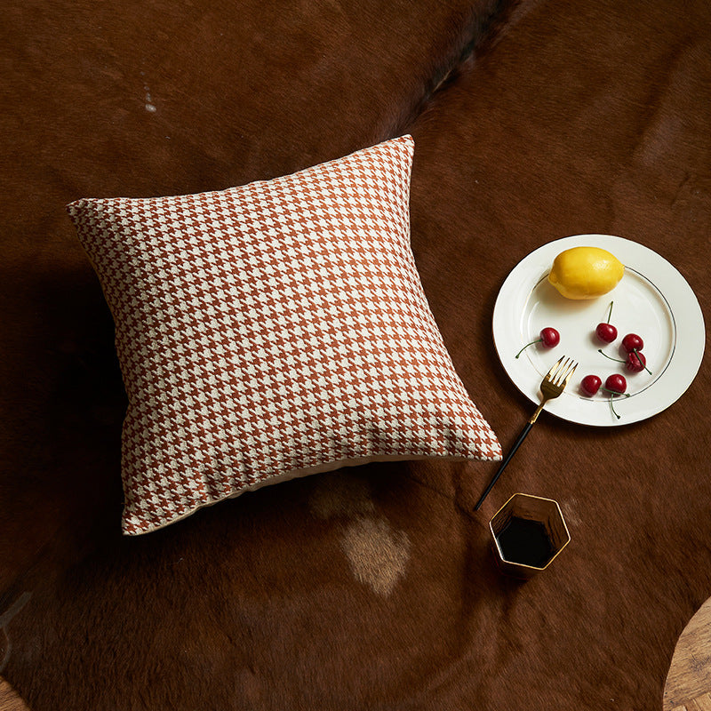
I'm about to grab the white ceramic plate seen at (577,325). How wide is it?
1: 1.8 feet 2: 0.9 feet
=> 2: 0.9 feet
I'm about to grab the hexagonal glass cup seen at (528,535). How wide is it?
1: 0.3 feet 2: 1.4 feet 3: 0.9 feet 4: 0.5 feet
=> 1: 0.3 feet
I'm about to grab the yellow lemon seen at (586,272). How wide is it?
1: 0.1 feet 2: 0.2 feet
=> 2: 0.2 feet
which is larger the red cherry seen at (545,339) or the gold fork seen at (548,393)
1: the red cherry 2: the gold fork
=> 2: the gold fork
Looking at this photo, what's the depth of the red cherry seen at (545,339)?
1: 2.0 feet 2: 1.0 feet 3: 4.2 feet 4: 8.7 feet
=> 3: 4.2 feet
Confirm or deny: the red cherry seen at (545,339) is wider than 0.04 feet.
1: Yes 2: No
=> 1: Yes
